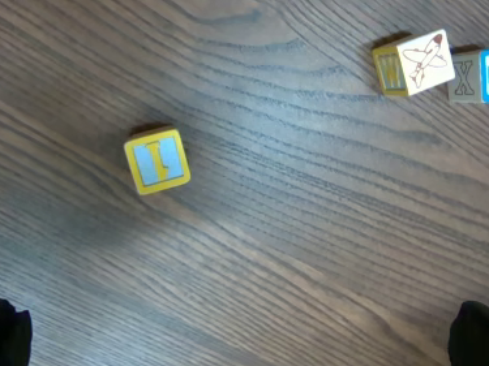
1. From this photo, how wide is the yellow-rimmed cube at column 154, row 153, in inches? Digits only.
1.1
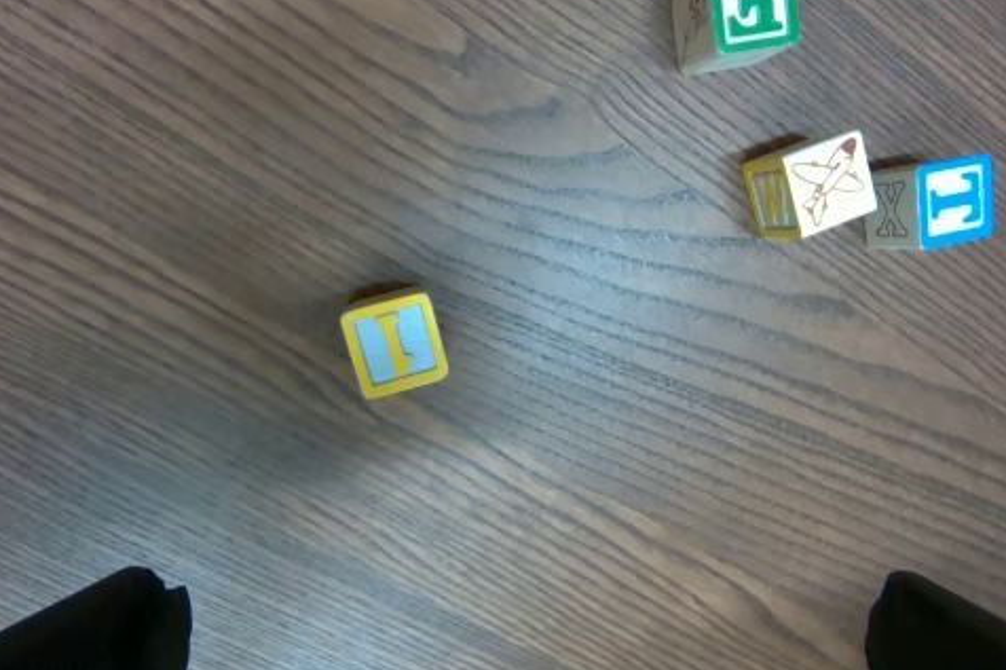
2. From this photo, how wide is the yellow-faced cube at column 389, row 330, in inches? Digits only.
1.2
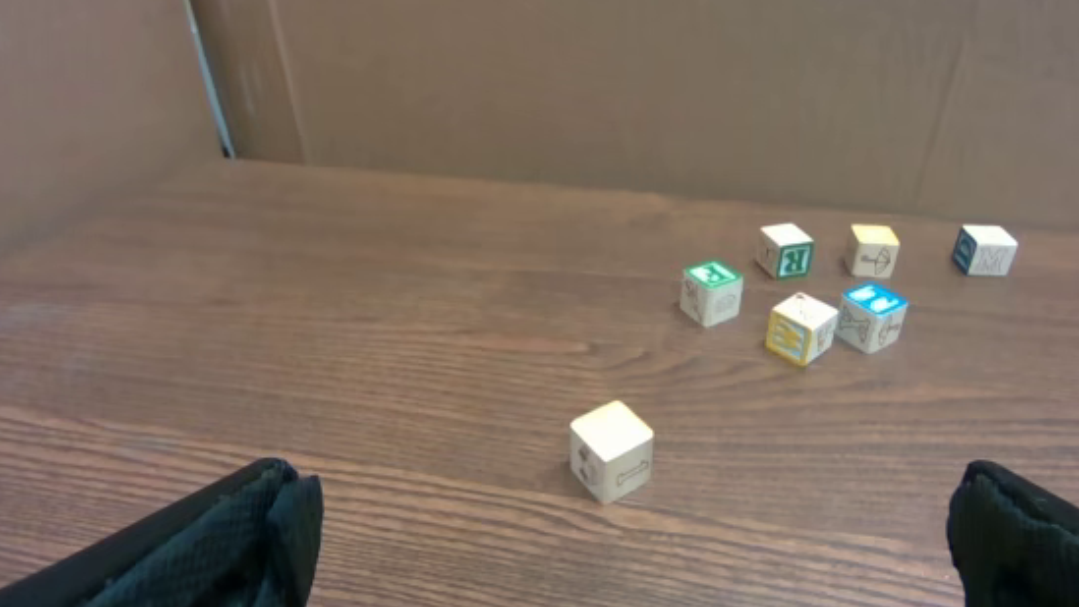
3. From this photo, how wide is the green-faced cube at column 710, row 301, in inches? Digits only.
1.6
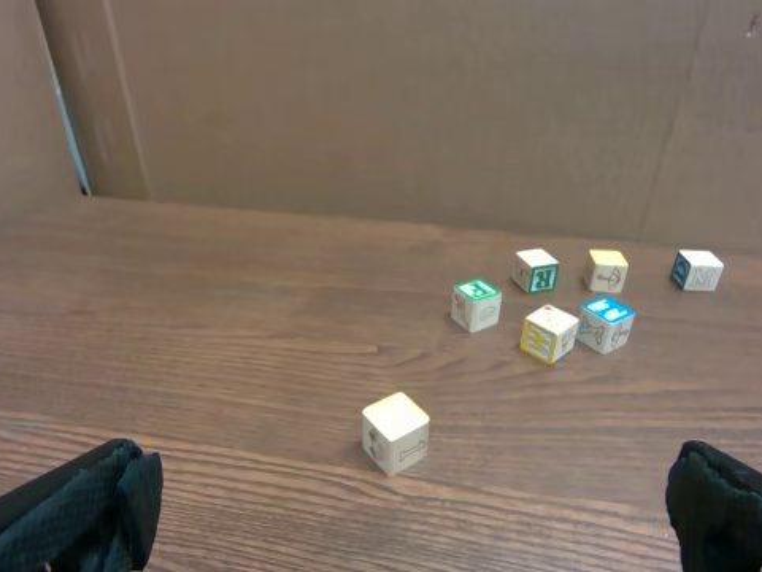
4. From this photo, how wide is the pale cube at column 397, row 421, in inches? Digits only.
1.7
